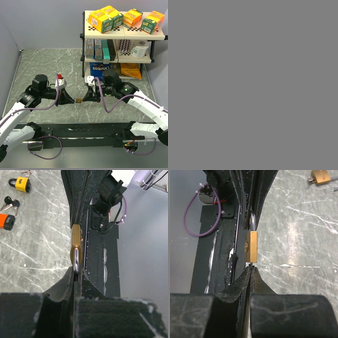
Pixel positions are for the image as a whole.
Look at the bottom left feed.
1. Please estimate how far the orange padlock @ (3, 221) lies from point (141, 259). Answer in millimeters.
472
2. Given the orange padlock @ (3, 221) and the yellow padlock @ (21, 184), return the one farther from the camera.
yellow padlock
3. How much more depth does point (140, 206) have than point (141, 259) (millimeters)?
139
4. Depth of point (134, 235) from the viewer (millimeters)?
550
